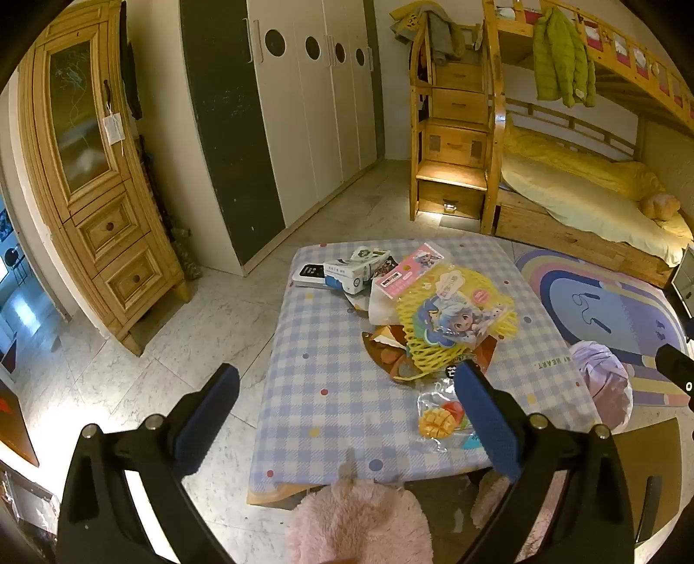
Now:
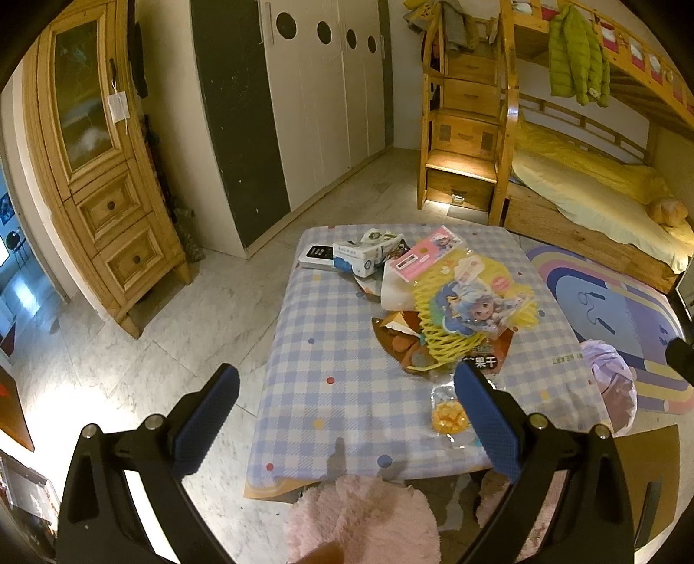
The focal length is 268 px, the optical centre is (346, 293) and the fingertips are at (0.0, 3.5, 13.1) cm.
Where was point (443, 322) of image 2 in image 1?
[425, 335]
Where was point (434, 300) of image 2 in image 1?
[416, 314]
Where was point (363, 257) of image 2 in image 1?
[351, 275]
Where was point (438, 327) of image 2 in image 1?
[421, 340]
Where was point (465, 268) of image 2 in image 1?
[446, 283]
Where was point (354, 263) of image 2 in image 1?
[343, 281]
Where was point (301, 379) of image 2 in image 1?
[296, 391]
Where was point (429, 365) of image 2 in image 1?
[414, 375]
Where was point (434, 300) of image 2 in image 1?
[417, 314]
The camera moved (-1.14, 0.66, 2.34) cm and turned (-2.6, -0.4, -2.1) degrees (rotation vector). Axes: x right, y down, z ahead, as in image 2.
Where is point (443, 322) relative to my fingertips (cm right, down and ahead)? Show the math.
Same point in image 1: (425, 335)
Lens distortion: too large to triangulate
Estimated depth: about 24.9 cm
Right of the camera: about 9.5 cm
Down from the camera: about 2.8 cm
From the fingertips = (right, down, depth) - fingertips = (9.5, 2.8, 24.9) - (0.0, 3.5, 13.1) = (9.5, -0.7, 11.8) cm
Between the fingers? no
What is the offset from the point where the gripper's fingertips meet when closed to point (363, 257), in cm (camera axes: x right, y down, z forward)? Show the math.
Same point in image 1: (351, 275)
Lens distortion: small
Without the rotation = (351, 275) rotated by (2.6, 0.4, 2.1) degrees = (354, 263)
Disparity in x = 354 - 363 = -9 px, too small to triangulate
Estimated depth: about 36.8 cm
Right of the camera: about 2.4 cm
Down from the camera: about -5.1 cm
From the fingertips = (right, down, depth) - fingertips = (2.4, -5.1, 36.8) - (0.0, 3.5, 13.1) = (2.4, -8.6, 23.7) cm
Between the fingers? no
